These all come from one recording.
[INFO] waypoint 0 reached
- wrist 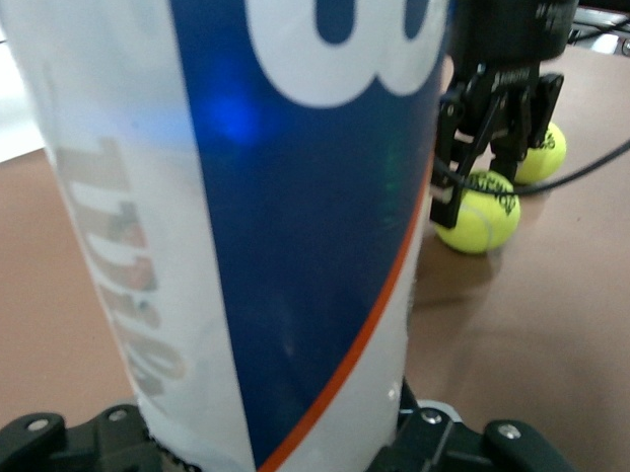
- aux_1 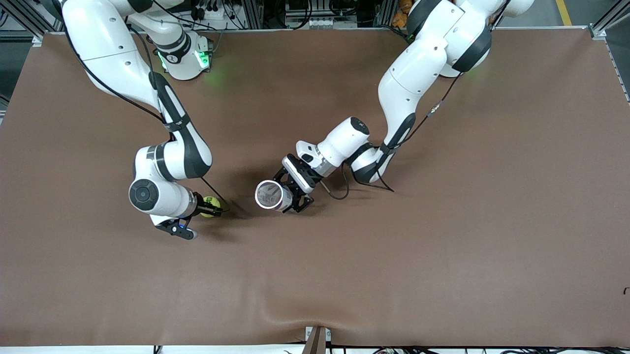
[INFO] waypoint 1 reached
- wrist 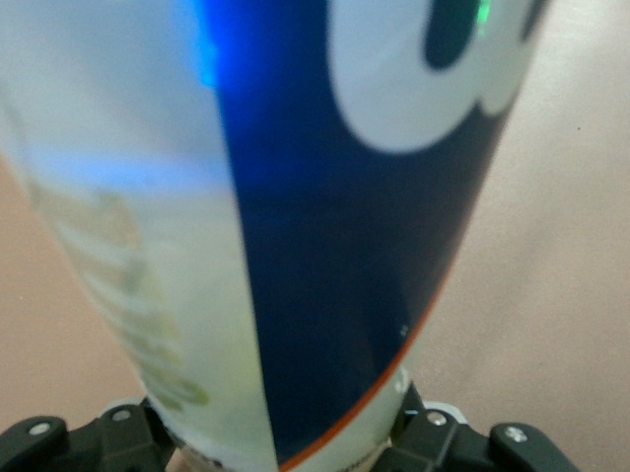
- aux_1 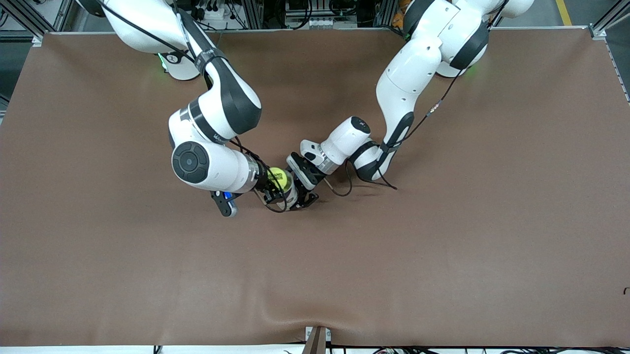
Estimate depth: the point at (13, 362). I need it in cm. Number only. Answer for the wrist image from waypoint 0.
23.4

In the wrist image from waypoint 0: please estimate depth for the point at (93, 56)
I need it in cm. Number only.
5.1

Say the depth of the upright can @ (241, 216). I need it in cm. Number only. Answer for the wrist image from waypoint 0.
6.0

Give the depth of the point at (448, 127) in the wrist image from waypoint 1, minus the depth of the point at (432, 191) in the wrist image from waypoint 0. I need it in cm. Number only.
-22.8

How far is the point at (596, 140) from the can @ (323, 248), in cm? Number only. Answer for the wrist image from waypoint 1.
39.4

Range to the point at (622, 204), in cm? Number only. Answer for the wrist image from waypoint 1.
28.7

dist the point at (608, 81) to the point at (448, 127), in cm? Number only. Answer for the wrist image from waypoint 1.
51.2

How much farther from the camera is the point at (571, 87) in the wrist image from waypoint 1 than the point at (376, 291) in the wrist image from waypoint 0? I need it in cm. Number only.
35.4

